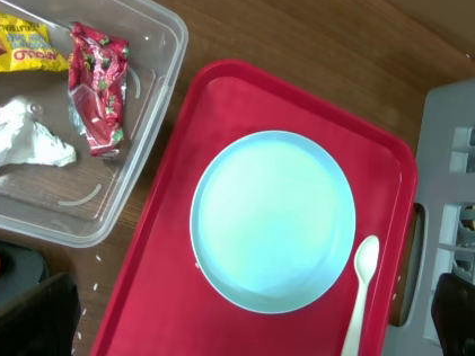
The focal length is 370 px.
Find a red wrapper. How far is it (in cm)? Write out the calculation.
Position in the image: (98, 56)
Edges: (92, 155), (100, 31)
Apparent size = sqrt((100 - 92)**2 + (155 - 31)**2) = 124 px
Real size ~ 10.9 cm
Depth = focal length * real size / apparent size = 370 * 10.9 / 124 = 32.5 cm
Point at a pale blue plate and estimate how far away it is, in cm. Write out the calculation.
Position in the image: (272, 208)
Edges: (273, 131), (273, 312)
Apparent size = 312 - 131 = 181 px
Real size ~ 18.6 cm
Depth = focal length * real size / apparent size = 370 * 18.6 / 181 = 38.0 cm
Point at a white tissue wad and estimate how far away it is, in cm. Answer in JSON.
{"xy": [14, 140], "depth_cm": 30.0}
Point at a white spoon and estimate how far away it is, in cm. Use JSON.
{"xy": [367, 252], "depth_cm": 42.4}
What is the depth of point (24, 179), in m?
0.32
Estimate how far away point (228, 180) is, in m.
0.38
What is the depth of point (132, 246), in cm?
33.6
